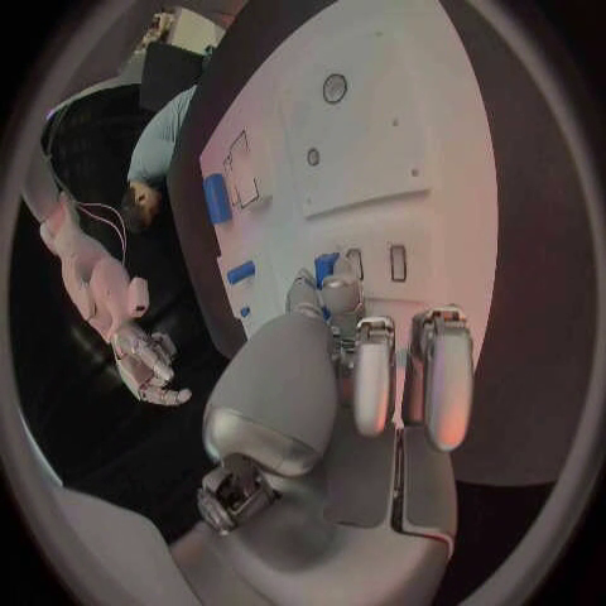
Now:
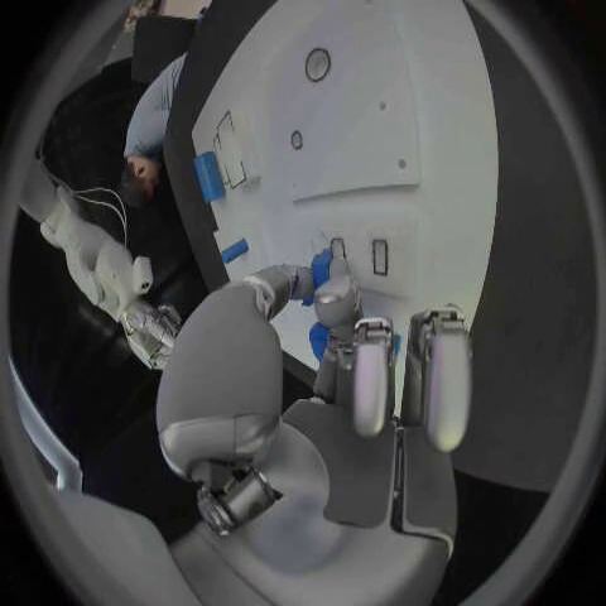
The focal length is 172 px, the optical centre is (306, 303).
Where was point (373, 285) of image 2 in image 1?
[391, 293]
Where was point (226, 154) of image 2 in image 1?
[237, 174]
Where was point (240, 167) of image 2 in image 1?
[253, 184]
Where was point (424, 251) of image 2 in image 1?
[438, 253]
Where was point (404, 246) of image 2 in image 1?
[419, 251]
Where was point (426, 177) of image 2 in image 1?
[434, 184]
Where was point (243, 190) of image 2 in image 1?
[251, 211]
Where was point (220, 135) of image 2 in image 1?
[232, 156]
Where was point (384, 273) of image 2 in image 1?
[402, 279]
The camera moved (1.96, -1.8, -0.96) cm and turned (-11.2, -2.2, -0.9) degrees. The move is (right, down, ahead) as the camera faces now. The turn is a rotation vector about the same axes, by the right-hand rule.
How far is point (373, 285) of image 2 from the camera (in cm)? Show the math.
In image 1: (391, 293)
Lens distortion: too large to triangulate
Depth ≈ 13.6 cm
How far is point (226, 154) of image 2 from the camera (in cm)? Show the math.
In image 1: (237, 174)
Lens distortion: too large to triangulate
Depth ≈ 15.8 cm
